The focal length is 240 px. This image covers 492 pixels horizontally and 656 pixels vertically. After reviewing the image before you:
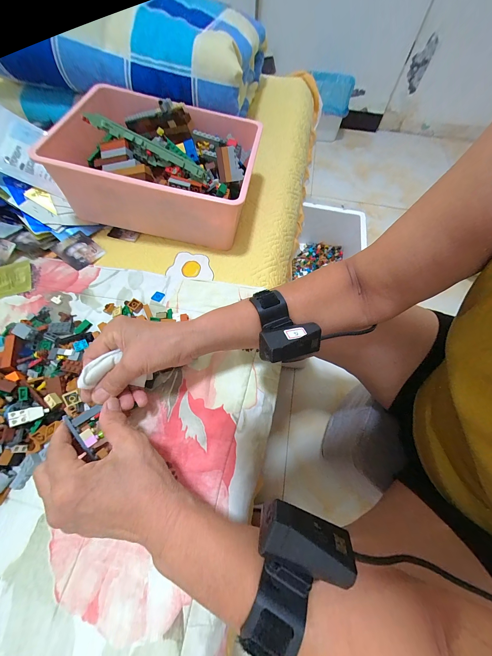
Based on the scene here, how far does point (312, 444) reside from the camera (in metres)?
0.732

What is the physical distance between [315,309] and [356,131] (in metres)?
1.785

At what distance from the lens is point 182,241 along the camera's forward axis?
17.28 inches

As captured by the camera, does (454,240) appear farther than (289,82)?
No

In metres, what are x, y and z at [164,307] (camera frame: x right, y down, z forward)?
(-0.126, -0.032, 0.371)

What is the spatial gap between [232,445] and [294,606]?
0.469 feet

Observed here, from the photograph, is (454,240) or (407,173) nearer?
(454,240)

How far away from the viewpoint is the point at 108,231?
44.5 centimetres

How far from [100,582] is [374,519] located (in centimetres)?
33.5

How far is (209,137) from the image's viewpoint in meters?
0.416

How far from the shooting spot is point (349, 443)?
0.500 m

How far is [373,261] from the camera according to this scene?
0.864ft

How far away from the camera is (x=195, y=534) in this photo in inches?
7.28

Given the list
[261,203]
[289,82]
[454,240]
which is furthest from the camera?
[289,82]

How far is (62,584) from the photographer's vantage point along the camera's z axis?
231 millimetres

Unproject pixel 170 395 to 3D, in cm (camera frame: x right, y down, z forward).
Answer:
(-9.7, 8.6, 30.8)

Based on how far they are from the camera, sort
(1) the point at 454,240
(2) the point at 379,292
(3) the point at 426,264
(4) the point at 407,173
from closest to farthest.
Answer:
1. (1) the point at 454,240
2. (3) the point at 426,264
3. (2) the point at 379,292
4. (4) the point at 407,173

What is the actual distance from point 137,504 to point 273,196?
1.771 ft

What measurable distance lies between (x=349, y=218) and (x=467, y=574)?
940 mm

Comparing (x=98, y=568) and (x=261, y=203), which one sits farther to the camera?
(x=261, y=203)

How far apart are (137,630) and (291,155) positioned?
2.660ft

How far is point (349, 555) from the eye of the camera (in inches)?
6.88

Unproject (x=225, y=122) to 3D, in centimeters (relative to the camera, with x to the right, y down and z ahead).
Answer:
(-4.1, -40.7, 47.8)
